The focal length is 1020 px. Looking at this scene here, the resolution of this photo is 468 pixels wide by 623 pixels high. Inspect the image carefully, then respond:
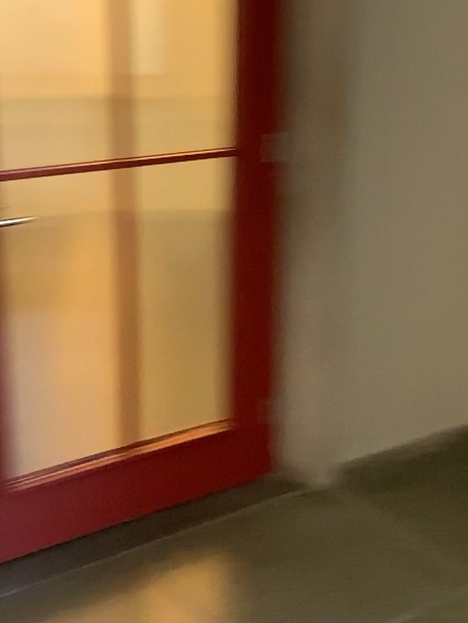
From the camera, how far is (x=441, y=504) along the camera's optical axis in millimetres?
3257

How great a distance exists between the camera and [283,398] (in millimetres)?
3214

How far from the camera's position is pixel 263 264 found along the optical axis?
3148 millimetres

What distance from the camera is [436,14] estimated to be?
3.23 meters

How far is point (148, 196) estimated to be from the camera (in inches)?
115

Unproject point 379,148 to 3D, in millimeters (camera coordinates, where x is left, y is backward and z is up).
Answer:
(-459, -3224, 515)

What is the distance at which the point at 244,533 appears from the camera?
3.08m

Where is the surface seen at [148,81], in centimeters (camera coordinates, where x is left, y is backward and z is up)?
(24, -281, 64)

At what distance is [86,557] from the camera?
116 inches

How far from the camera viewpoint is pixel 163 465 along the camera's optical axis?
3191mm

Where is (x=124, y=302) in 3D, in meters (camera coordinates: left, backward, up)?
(0.32, -2.96, 0.03)

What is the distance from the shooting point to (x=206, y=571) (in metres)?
2.87
